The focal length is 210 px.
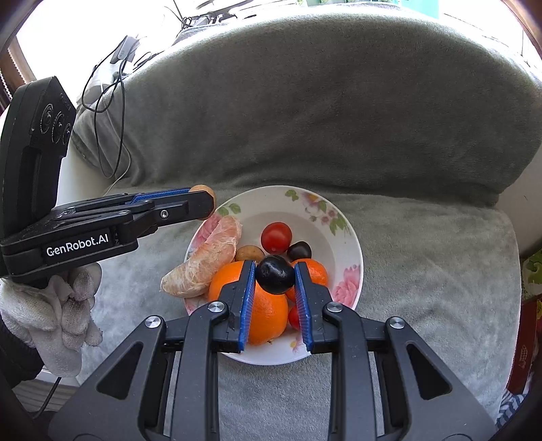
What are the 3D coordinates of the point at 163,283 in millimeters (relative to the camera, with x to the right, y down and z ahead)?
(-110, 70, 183)

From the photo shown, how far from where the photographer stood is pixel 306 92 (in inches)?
6.49

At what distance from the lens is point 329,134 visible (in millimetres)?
197

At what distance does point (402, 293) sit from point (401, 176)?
0.128 meters

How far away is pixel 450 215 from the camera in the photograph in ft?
0.590

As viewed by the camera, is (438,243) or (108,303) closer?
(438,243)

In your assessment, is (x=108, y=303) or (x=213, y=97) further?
(x=108, y=303)

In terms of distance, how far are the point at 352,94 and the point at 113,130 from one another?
364 millimetres

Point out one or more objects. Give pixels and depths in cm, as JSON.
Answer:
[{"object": "dark plum", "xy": [275, 274], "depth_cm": 11.2}]

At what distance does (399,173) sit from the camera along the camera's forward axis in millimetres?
202

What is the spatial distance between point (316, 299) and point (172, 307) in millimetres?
206

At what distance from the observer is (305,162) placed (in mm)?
238

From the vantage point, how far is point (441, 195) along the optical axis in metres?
0.196

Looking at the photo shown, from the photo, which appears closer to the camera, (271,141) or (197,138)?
(271,141)

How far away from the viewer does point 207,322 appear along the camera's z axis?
0.067 meters

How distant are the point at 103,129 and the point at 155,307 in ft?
1.055

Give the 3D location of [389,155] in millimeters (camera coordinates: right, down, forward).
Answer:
(123, -62, 189)

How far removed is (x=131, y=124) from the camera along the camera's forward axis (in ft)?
0.814
